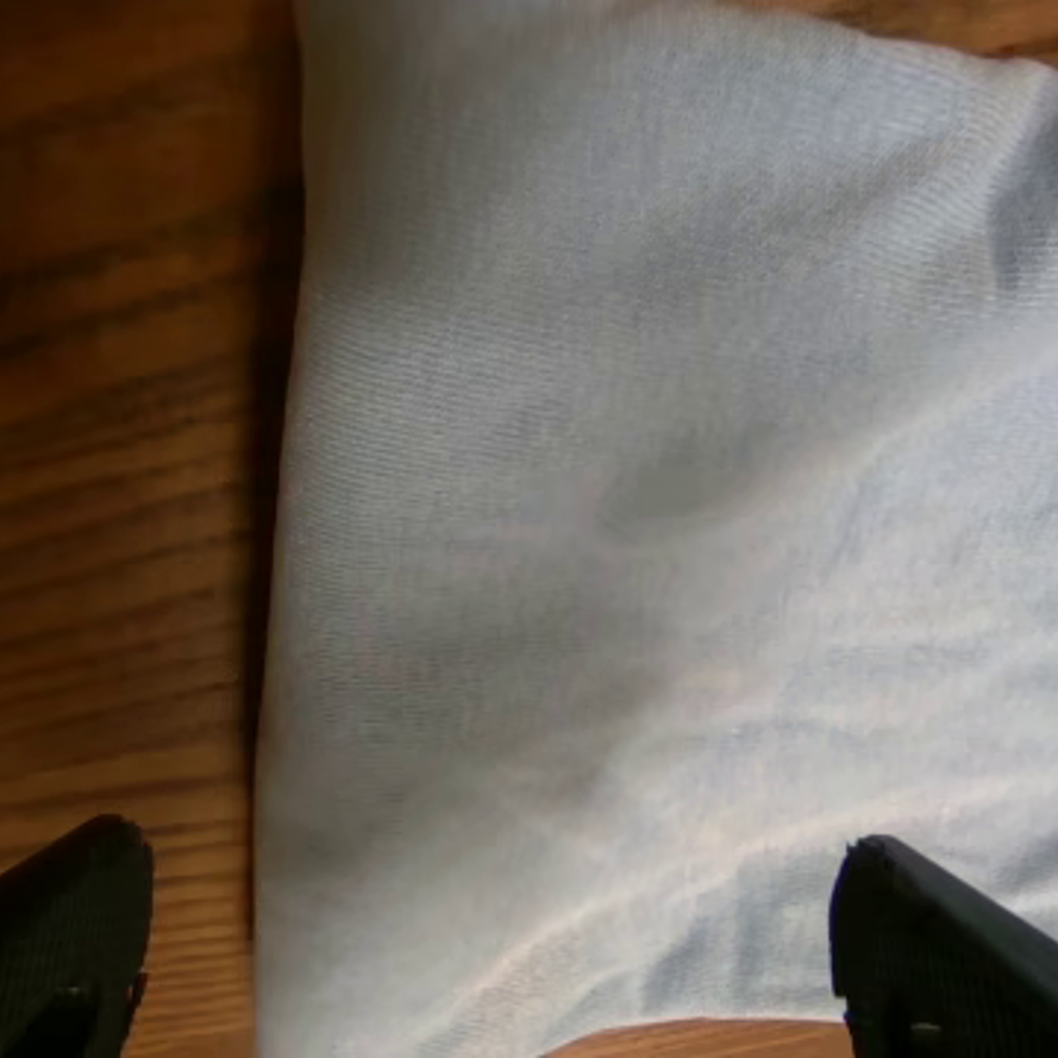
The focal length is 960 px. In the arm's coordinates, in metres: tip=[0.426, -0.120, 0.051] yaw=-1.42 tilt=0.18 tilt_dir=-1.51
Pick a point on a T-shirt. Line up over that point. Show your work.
T-shirt: pixel (733, 530)
Spot straight below the gripper: (437, 623)
Offset right in the image ≈ 0.040 m
Offset up in the image ≈ 0.015 m
Image right, in the arm's axes = (cos(yaw), sin(yaw)) = (cos(-1.42), sin(-1.42)) = (0.150, -0.989)
Image up, in the arm's axes = (-sin(yaw), cos(yaw)) = (0.989, 0.150)
Move = offset right × image right + offset up × image up = 0.040 × (0.150, -0.989) + 0.015 × (0.989, 0.150) = (0.021, -0.037) m
Target = tip + move = (0.426, -0.120) + (0.021, -0.037) = (0.447, -0.157) m
Length of the move = √(0.021² + (-0.037)²) = 0.043 m
Lined up already (within 0.02 m)? 0.043 ≥ 0.02, so no
